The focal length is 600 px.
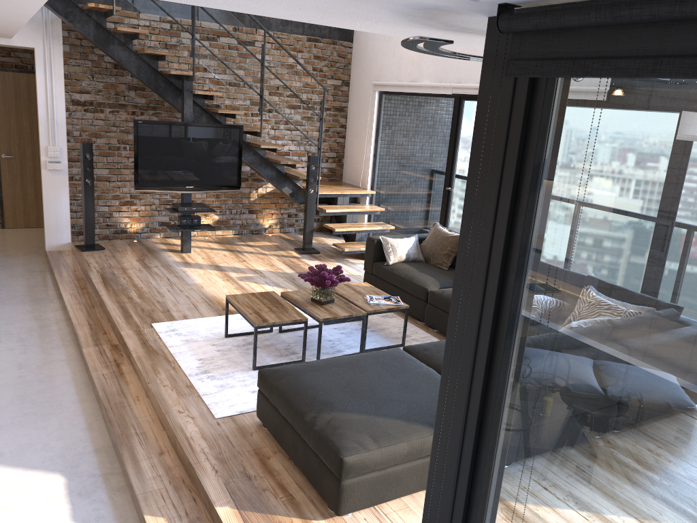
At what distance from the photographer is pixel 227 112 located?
6.82 meters

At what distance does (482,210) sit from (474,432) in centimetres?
50

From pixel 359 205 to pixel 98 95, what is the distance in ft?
11.2

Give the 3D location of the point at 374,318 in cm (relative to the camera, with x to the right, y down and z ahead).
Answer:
(23, 43, 546)

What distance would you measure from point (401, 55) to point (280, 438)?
5552mm

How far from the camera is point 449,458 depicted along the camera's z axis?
1430 mm

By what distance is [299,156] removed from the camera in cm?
840

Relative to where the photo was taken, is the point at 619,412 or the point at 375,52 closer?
the point at 619,412

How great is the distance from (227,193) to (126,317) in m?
3.33

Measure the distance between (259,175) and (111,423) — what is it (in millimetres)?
5074

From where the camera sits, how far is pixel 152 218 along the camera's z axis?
7.61 m

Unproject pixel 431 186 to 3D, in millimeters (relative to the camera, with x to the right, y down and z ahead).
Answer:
(986, -999, 7196)

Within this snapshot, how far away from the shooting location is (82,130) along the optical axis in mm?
6941

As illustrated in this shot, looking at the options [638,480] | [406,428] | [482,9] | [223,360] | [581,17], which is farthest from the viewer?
[223,360]

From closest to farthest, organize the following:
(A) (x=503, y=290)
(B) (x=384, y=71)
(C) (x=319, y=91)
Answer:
(A) (x=503, y=290), (B) (x=384, y=71), (C) (x=319, y=91)

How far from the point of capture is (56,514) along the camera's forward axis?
9.76 ft

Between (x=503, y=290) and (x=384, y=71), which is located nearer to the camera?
(x=503, y=290)

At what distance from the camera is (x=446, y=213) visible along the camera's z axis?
275 inches

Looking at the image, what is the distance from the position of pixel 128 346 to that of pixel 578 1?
4.14 m

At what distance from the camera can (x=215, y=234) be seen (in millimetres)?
8089

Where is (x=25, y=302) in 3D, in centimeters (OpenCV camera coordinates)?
(-306, 30, 571)

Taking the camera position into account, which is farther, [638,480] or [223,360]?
[223,360]

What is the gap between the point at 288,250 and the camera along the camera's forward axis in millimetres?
7626
